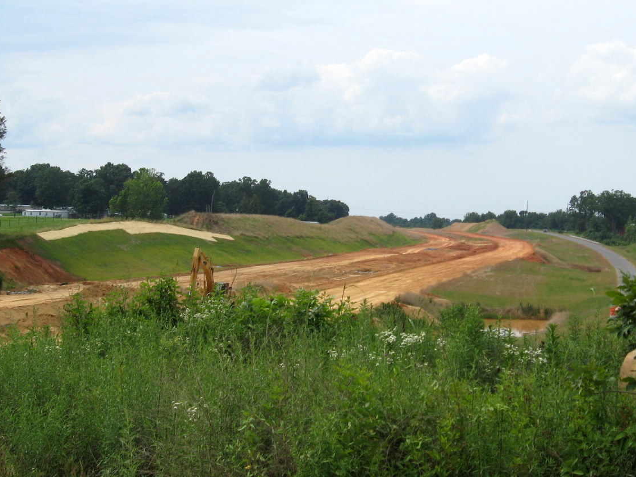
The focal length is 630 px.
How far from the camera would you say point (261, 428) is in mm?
4951

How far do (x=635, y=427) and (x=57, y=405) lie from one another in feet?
16.7

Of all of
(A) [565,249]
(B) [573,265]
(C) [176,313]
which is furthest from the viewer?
(A) [565,249]

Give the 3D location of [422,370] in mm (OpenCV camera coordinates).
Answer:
(1001, 1262, 5957)

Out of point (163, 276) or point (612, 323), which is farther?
point (163, 276)

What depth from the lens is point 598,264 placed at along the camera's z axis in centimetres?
4791

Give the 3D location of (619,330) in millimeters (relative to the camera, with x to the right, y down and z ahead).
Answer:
(2408, 733, 4952)

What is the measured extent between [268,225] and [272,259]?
1218 cm

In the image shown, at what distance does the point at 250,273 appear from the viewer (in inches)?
1460

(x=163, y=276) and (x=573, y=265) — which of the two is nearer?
(x=163, y=276)

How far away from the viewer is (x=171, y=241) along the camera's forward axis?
150 ft

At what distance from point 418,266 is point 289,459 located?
143ft

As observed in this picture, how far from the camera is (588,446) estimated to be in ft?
15.1

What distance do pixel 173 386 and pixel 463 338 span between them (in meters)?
3.77

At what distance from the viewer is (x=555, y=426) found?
4.90 meters

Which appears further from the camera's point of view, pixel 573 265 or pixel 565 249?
pixel 565 249

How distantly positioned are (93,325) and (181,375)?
4.50m

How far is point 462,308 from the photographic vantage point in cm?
1193

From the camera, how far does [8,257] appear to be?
3208cm

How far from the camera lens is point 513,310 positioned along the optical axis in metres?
23.1

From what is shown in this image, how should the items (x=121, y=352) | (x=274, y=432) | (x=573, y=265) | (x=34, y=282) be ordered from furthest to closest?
(x=573, y=265)
(x=34, y=282)
(x=121, y=352)
(x=274, y=432)

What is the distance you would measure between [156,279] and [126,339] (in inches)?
142

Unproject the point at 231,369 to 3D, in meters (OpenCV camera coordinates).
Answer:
(-0.83, 1.25, 6.01)
